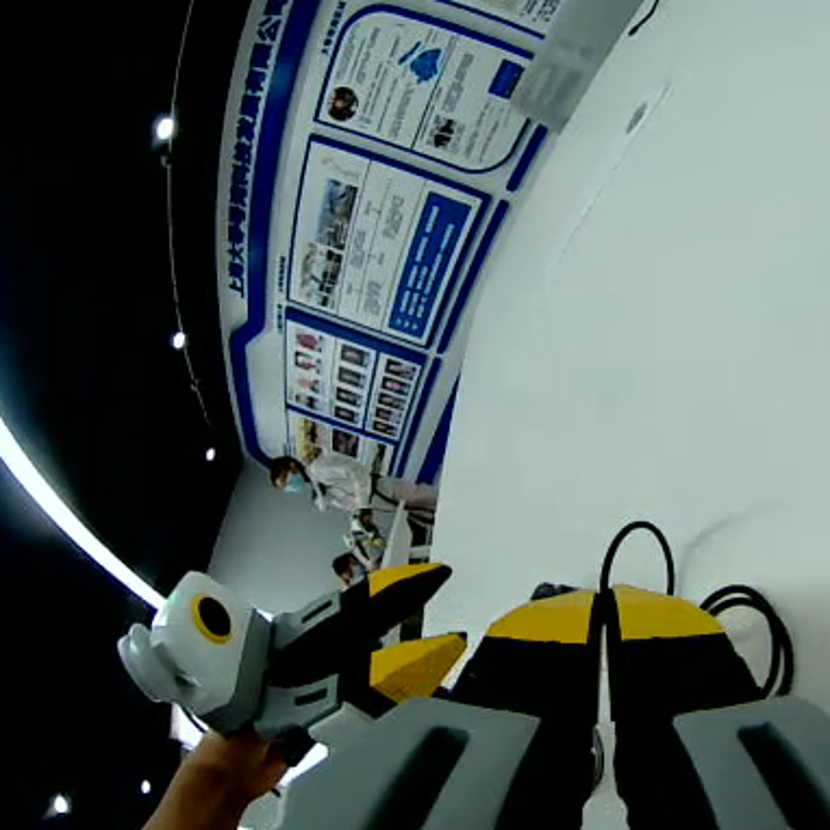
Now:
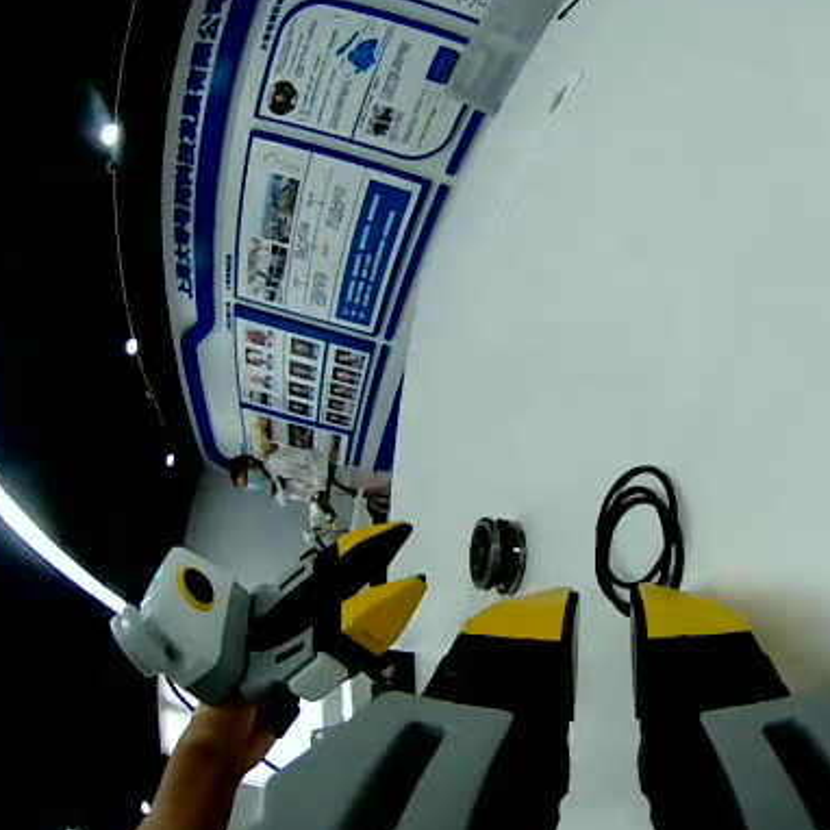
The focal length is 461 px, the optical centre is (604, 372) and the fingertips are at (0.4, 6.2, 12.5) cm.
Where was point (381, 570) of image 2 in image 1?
[416, 609]
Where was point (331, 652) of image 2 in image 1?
[357, 704]
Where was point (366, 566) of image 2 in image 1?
[399, 605]
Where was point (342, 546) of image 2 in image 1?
[374, 585]
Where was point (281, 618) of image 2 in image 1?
[303, 655]
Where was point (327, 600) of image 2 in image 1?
[355, 646]
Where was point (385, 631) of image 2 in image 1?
[419, 689]
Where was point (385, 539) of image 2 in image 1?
[421, 581]
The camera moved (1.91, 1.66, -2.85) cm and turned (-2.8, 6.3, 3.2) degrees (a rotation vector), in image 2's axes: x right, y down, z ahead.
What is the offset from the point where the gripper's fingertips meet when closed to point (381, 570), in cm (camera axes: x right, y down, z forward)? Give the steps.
Same point in image 1: (416, 609)
Lens distortion: too large to triangulate
Estimated depth: about 21.8 cm
Right of the camera: about -12.4 cm
Down from the camera: about 11.0 cm
Offset = (right, down, depth) - fingertips = (-12.4, 11.0, 21.8) - (0.4, 6.2, 12.5) = (-12.8, 4.8, 9.3) cm
Between the fingers? no
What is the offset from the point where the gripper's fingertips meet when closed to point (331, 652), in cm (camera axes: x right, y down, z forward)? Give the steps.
Same point in image 1: (357, 704)
Lens distortion: too large to triangulate
Estimated depth: about 16.3 cm
Right of the camera: about -13.2 cm
Down from the camera: about 13.5 cm
Offset = (right, down, depth) - fingertips = (-13.2, 13.5, 16.3) - (0.4, 6.2, 12.5) = (-13.6, 7.3, 3.8) cm
Between the fingers? no
